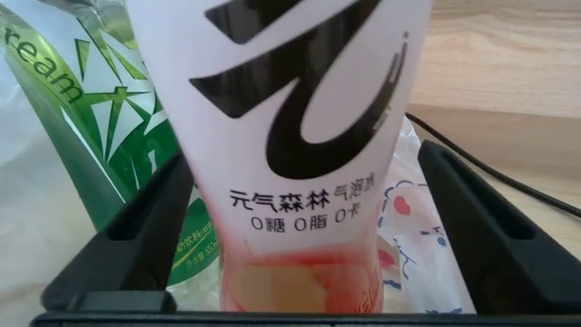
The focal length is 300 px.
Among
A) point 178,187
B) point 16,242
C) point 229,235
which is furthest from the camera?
point 16,242

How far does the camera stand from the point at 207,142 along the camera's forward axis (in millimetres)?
63

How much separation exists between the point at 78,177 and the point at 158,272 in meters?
0.073

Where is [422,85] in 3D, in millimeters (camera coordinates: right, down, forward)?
(169, -99, 371)

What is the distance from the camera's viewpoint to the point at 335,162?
6.5 cm

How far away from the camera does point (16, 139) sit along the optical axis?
16.2cm

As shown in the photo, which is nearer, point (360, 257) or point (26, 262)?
point (360, 257)

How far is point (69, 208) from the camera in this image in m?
0.191

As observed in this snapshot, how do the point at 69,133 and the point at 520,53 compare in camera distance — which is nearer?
the point at 69,133

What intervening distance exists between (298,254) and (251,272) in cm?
1.7

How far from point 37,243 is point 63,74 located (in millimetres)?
137

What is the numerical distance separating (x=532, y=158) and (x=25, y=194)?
38.5 cm

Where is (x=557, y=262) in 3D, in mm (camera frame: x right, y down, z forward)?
(63, 23, 68)

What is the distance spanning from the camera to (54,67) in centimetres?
9.7

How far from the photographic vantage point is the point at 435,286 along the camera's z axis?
12.3 cm

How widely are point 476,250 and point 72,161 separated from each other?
5.91 inches

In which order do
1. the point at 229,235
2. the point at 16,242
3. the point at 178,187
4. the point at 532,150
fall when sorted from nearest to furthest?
the point at 229,235 < the point at 178,187 < the point at 16,242 < the point at 532,150

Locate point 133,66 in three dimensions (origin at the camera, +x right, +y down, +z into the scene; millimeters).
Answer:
(-56, -36, 107)

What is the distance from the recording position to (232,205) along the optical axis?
0.073 meters

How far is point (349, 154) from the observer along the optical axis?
0.065 metres

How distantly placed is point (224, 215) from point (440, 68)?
0.364 metres

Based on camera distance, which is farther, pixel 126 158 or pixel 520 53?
pixel 520 53

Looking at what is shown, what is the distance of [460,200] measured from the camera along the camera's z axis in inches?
3.64
